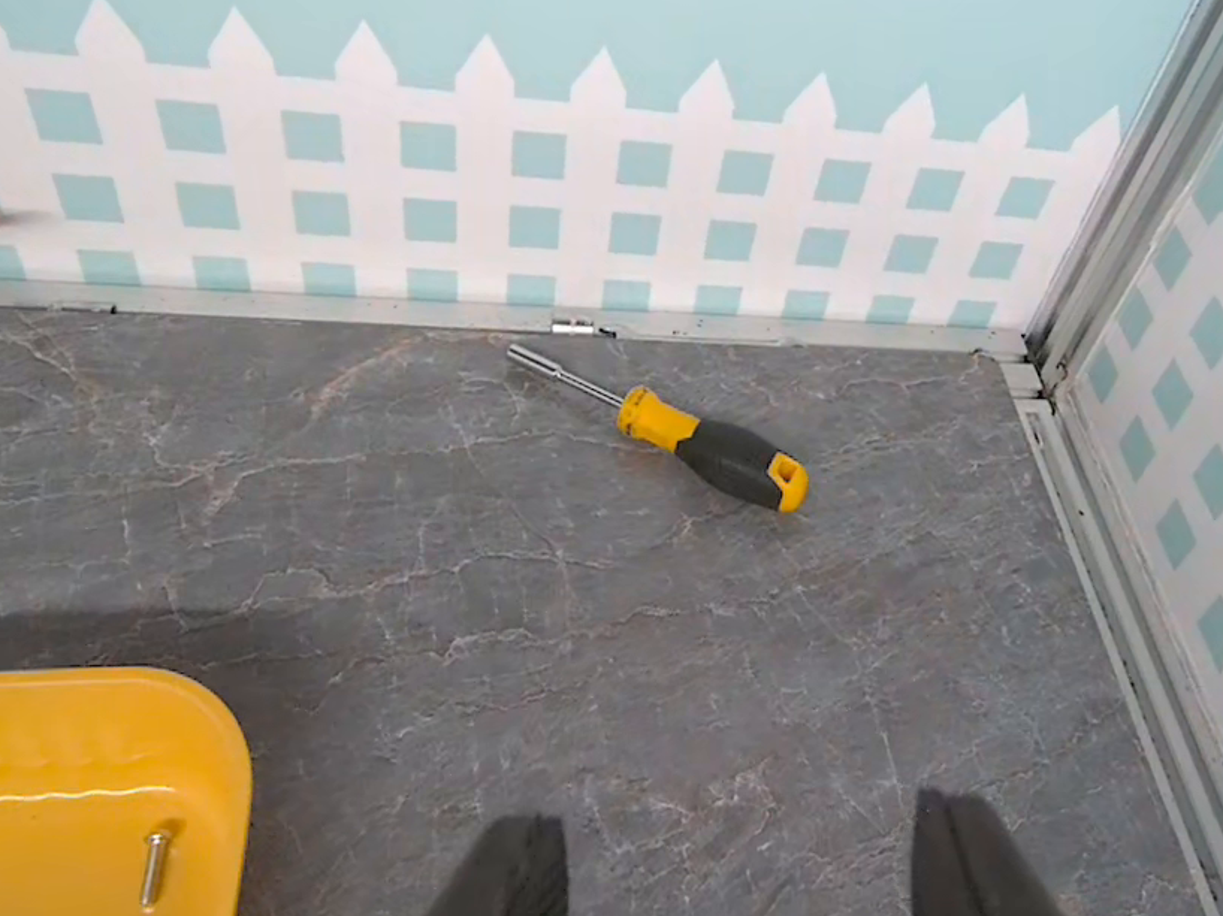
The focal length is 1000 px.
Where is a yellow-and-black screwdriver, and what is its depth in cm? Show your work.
Pixel: (736, 460)
Edge pixels: (508, 347), (807, 496)
Size in pixels = sqrt((807 - 508)^2 + (496 - 347)^2) = 334 px
Actual size: about 19.4 cm
Depth = focal length * actual size / size in pixels = 1000 * 19.4 / 334 = 58.1 cm
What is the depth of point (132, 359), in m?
0.540
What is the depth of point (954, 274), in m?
0.691
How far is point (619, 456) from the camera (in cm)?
56.0
